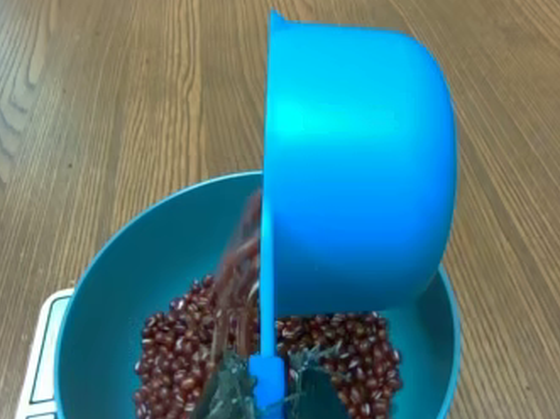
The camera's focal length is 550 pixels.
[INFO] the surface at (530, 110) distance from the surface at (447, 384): 32.2 centimeters
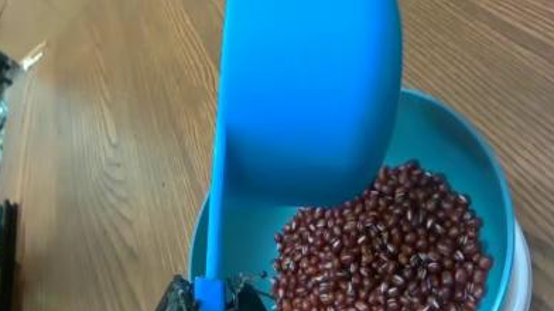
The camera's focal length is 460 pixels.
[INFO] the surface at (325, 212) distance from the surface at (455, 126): 9.8 centimeters
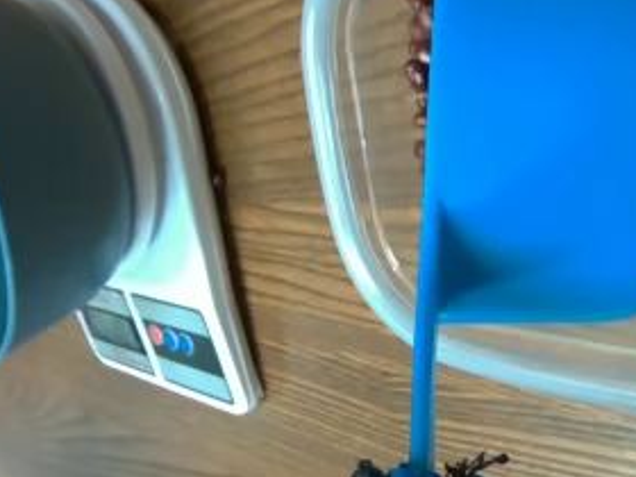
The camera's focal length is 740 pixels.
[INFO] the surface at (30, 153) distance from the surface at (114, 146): 4.1 centimeters
